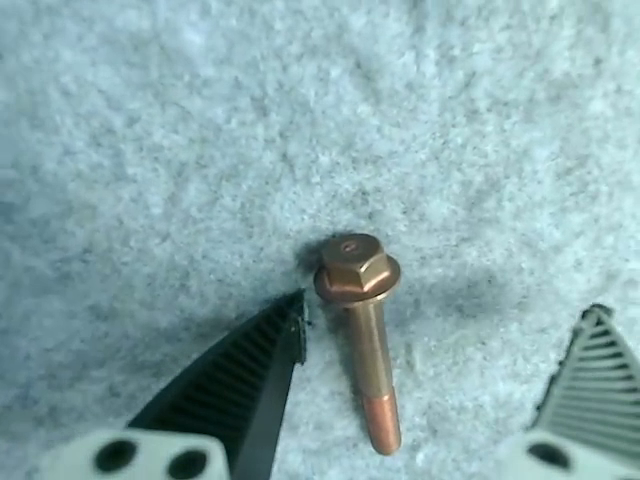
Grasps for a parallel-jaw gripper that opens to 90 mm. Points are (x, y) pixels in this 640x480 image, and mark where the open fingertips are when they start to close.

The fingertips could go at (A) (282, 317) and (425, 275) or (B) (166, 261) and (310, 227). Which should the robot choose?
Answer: A

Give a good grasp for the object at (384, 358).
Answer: [[294, 353], [428, 327]]

